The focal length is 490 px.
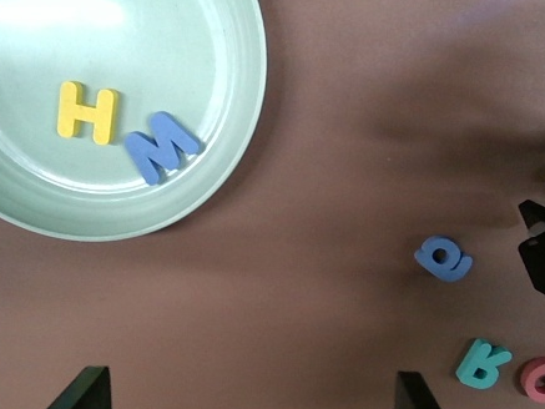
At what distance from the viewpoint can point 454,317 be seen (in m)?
0.320

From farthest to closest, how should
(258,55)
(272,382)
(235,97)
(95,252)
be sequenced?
1. (272,382)
2. (95,252)
3. (235,97)
4. (258,55)

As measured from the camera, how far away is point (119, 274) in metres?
0.313

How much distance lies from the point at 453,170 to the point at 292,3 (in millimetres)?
137

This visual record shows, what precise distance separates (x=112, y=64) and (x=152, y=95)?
0.027m

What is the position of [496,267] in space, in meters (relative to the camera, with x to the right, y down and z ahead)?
(0.147, 0.041, 0.311)

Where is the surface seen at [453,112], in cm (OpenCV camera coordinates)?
(10.7, -5.4, 28.4)

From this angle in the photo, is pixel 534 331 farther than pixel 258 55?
Yes

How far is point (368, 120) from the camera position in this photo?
0.285 m

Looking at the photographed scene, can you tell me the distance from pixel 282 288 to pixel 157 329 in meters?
0.088

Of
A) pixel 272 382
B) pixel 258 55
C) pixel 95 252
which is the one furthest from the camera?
pixel 272 382

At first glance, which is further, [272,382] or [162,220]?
[272,382]

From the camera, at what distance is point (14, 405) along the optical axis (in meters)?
0.339

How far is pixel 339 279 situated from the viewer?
31.3 cm

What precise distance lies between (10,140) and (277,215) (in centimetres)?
16.3

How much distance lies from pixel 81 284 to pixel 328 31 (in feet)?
0.720

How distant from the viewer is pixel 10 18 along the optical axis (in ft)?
0.882

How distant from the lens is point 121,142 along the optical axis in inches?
11.23

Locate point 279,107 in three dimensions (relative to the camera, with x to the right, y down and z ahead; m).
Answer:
(0.005, -0.056, 0.283)

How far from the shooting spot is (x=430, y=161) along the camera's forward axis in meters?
0.292

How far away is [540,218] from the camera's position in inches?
9.94

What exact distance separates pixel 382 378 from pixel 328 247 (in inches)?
4.16
